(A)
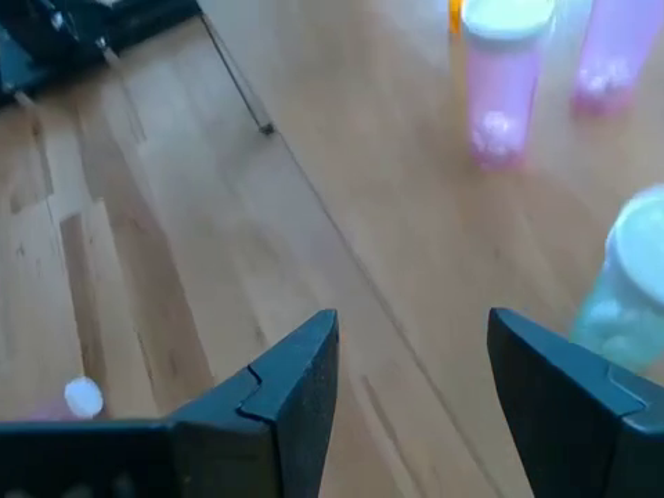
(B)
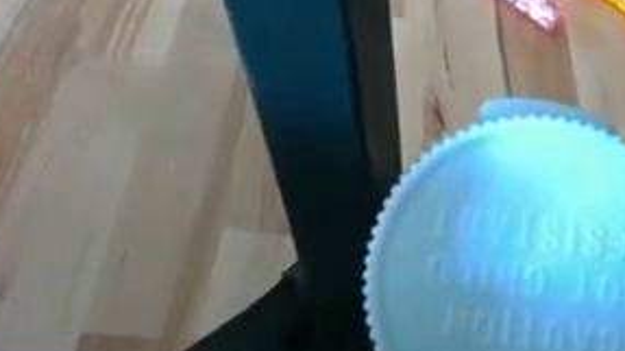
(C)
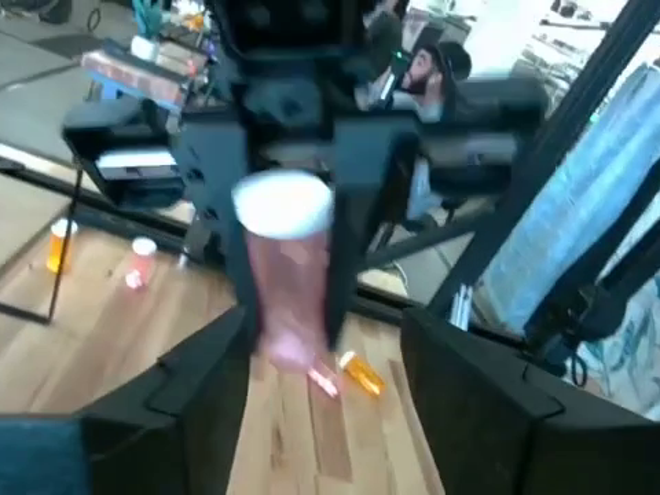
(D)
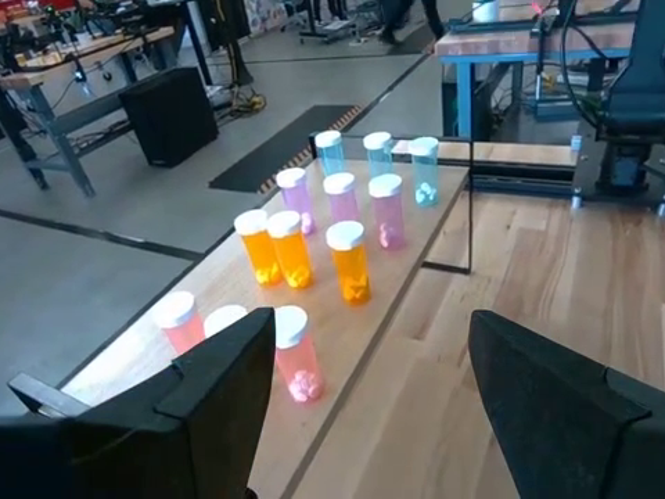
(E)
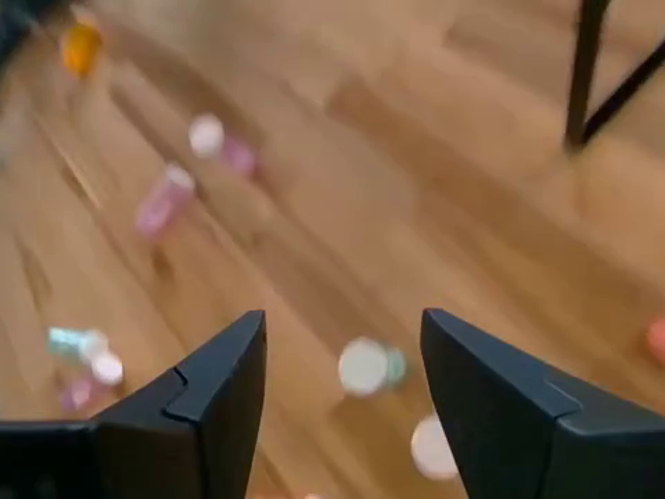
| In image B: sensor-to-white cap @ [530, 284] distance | 0.060 metres |
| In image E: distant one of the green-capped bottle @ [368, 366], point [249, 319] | the green-capped bottle @ [368, 366] |
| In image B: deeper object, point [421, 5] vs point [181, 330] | point [421, 5] |
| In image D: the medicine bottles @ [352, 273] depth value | 0.325 metres |
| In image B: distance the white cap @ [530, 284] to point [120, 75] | 0.320 metres |
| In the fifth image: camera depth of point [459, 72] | 0.332 metres |
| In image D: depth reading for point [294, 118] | 3.641 metres |
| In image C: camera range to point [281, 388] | 0.503 metres |
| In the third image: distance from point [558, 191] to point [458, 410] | 3.438 metres |
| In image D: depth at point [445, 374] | 0.448 metres |
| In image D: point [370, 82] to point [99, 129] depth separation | 0.625 metres |
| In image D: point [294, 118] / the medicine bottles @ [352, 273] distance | 3.501 metres |
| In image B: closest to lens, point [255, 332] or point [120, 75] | point [255, 332] |
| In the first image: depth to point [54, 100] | 0.533 metres |
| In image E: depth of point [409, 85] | 0.344 metres |
